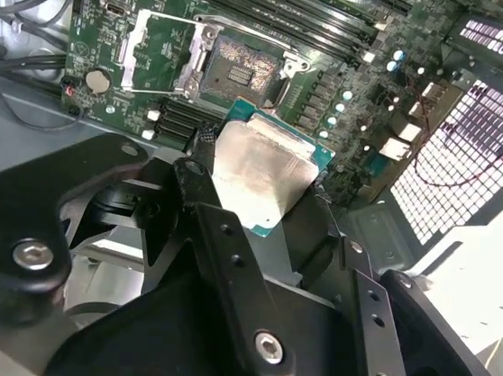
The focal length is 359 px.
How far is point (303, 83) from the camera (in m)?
0.31
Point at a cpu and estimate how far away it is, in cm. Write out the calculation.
Pixel: (261, 171)
Endpoints: (216, 142), (299, 197)
Apparent span = sqrt((299 - 216)**2 + (197 - 142)**2) = 100 px
True span ~ 4.1 cm
Depth = focal length * true span / apparent span = 359 * 4.1 / 100 = 14.7 cm
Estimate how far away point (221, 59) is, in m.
0.30
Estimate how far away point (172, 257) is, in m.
0.09
